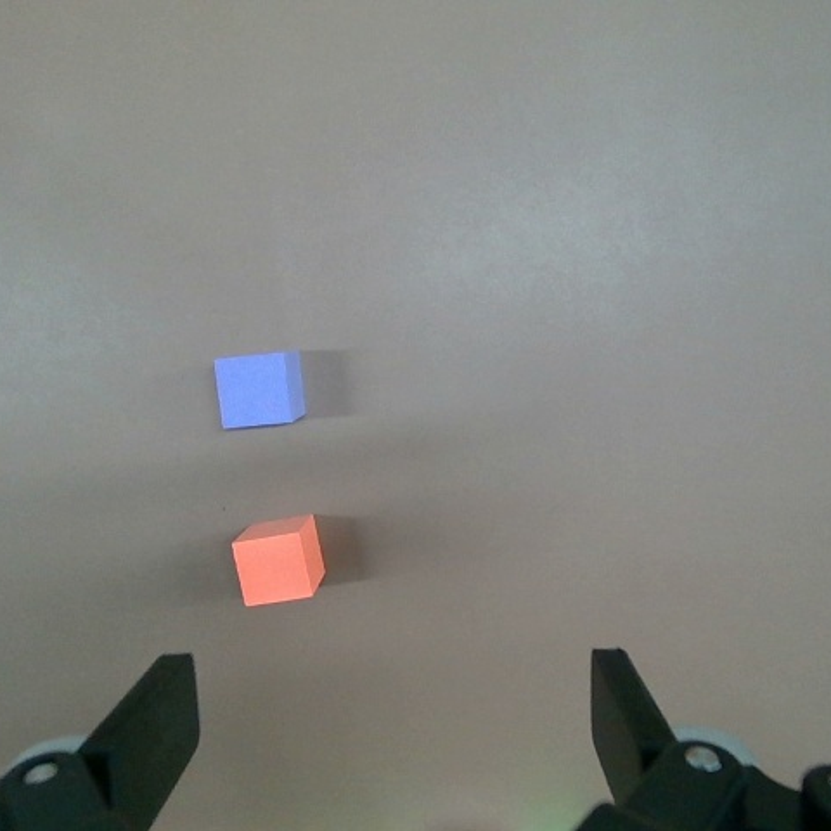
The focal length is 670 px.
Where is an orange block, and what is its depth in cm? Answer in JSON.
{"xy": [279, 554], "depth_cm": 59.3}
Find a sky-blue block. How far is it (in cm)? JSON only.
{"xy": [258, 388], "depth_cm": 57.2}
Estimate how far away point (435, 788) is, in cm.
68.7
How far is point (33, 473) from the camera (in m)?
0.65
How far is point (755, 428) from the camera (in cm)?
62.5
